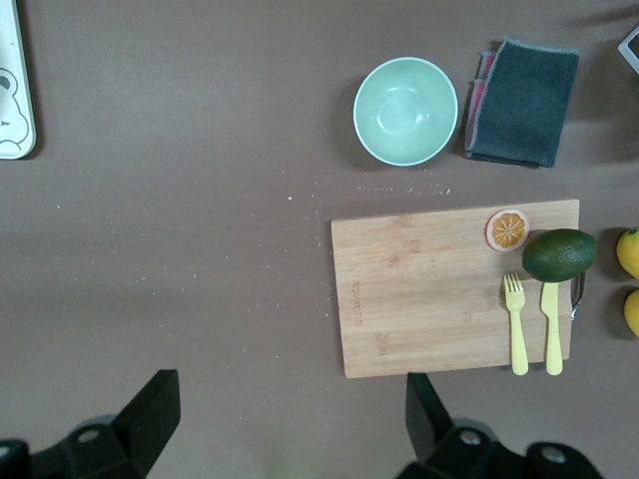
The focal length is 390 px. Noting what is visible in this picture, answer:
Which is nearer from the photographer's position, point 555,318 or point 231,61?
point 231,61

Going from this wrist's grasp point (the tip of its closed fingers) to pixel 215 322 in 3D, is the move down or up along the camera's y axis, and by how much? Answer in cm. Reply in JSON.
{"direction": "down", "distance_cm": 6.0}

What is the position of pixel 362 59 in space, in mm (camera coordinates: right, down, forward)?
(51, -227, 479)

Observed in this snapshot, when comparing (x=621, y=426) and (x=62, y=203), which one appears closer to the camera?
(x=62, y=203)

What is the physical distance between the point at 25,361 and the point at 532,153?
0.781 metres

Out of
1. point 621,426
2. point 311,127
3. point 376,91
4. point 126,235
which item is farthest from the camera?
point 621,426

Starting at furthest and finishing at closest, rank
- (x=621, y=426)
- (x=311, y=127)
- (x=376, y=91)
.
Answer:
(x=621, y=426) → (x=311, y=127) → (x=376, y=91)

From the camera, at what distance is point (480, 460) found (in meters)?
0.095

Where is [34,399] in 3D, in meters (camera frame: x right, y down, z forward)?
(-0.451, 0.249, 0.601)

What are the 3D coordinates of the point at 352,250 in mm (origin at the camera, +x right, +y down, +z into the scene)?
(42, 13, 523)

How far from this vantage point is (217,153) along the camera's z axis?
0.508m

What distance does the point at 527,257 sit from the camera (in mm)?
487

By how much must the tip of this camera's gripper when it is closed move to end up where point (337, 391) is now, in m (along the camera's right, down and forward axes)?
(0.035, 0.171, 0.427)

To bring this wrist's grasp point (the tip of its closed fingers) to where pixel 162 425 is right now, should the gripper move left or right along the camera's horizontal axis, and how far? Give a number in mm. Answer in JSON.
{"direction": "left", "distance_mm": 45}

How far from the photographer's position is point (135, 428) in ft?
0.377

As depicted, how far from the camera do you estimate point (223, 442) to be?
0.617 m

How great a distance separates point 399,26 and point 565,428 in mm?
639

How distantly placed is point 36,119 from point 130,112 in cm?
12.6

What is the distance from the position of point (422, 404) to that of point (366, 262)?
404mm

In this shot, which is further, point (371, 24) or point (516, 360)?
point (516, 360)

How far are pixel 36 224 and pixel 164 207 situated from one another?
0.184 metres

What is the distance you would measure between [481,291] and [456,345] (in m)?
0.087

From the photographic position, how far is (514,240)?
0.511m

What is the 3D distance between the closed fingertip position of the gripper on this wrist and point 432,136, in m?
0.380

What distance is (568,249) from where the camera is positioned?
0.453 metres

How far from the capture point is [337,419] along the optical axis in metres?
0.602

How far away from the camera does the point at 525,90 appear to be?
46.6cm
